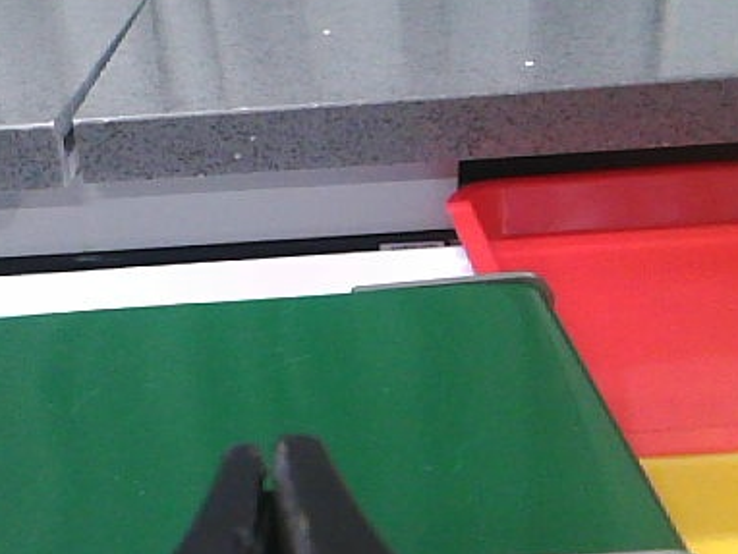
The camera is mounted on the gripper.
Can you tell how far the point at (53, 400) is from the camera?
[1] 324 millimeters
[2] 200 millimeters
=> 1
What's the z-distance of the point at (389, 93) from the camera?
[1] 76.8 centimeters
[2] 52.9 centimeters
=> 2
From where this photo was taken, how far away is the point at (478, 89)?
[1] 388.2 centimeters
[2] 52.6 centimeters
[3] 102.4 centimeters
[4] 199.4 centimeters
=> 2
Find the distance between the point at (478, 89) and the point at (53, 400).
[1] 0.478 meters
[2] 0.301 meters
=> 2
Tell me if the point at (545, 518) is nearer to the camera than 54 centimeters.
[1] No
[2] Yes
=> 2
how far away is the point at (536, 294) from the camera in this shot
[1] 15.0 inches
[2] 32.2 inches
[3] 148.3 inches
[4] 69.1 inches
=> 1
